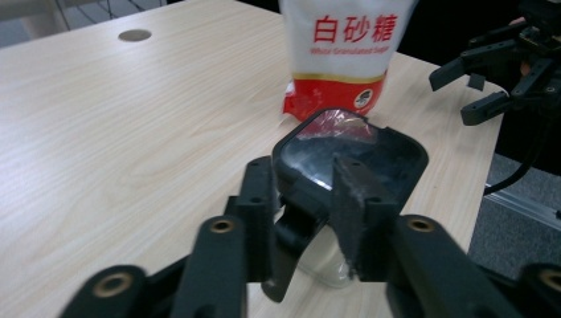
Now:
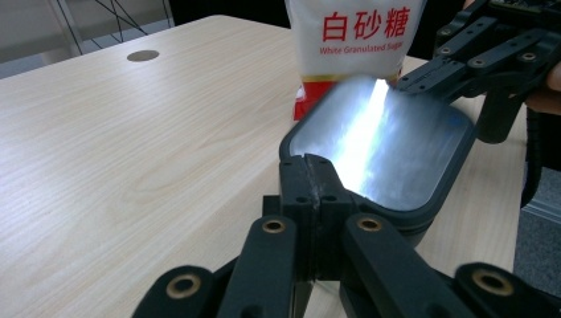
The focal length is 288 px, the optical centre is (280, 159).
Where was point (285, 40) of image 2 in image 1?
[278, 27]
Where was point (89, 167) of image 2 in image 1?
[83, 150]
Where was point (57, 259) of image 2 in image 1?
[57, 237]
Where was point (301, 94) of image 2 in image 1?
[290, 89]
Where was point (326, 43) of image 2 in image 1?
[316, 43]
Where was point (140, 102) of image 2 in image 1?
[133, 86]
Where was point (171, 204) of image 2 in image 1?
[164, 190]
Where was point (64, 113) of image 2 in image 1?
[55, 93]
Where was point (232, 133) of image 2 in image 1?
[223, 122]
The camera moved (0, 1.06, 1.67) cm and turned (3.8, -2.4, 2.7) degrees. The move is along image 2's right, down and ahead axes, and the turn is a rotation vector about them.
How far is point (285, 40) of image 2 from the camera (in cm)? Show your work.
Same point in image 1: (278, 27)
Lens distortion: small
With the camera's turn undone = (278, 27) rotated by (-3.8, 2.4, -2.7) degrees = (284, 49)
Disparity in y = 49 - 40 = 9 px, too small to triangulate
Depth by eye ≈ 52.3 cm
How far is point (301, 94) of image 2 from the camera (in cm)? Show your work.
Same point in image 1: (290, 89)
Lens distortion: small
With the camera's turn undone = (290, 89) rotated by (-3.8, 2.4, -2.7) degrees = (299, 108)
Disparity in y = 108 - 94 = 14 px
Pixels from centre = 108 - 159 = -51 px
Depth = (focal length · move down - pixels from centre · move ahead) / disparity = (288 · 1.06 - (-51) · 1.67) / 14 = (305.28 - (-85.17)) / 14 = 390.45 / 14 = 27.9 cm
